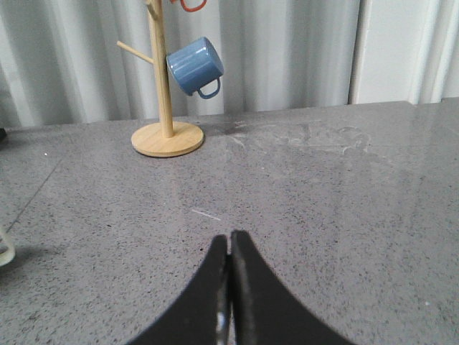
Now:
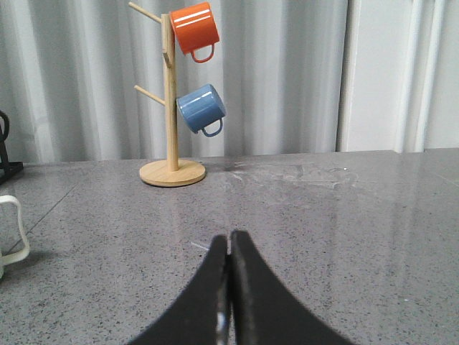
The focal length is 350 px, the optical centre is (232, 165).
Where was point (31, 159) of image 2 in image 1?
[13, 122]
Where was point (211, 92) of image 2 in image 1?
[205, 47]
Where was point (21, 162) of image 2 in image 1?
[2, 129]
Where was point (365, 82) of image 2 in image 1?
[381, 25]
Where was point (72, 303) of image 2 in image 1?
[65, 316]
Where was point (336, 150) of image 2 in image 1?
[348, 102]
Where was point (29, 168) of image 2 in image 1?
[12, 135]
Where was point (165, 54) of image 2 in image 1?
[149, 6]
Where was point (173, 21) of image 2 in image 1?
out of view
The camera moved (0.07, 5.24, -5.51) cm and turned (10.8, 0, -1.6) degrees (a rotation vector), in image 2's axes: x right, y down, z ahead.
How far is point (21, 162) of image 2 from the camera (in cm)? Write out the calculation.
In image 1: (2, 129)
Lens distortion: small
Without the rotation = (2, 129) rotated by (-10.8, 0, 1.6) degrees = (3, 189)
Shift in y = 189 - 162 = 27 px
Pixels from centre = 189 - 165 = 24 px
Depth = (focal length * move down - pixels from centre * move ahead) / shift = (350 * 5.24 - 24 * (-5.51)) / 27 = (1834 - (-132.24)) / 27 = 1966.24 / 27 = 72.8 cm
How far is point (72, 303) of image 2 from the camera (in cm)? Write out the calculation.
In image 1: (65, 316)
Lens distortion: small
Without the rotation = (65, 316) rotated by (-10.8, 0, 1.6) degrees = (41, 397)
Shift in y = 397 - 303 = 94 px
Pixels from centre = 397 - 165 = 232 px
Depth = (focal length * move down - pixels from centre * move ahead) / shift = (350 * 5.24 - 232 * (-5.51)) / 94 = (1834 - (-1278.32)) / 94 = 3112.32 / 94 = 33.1 cm
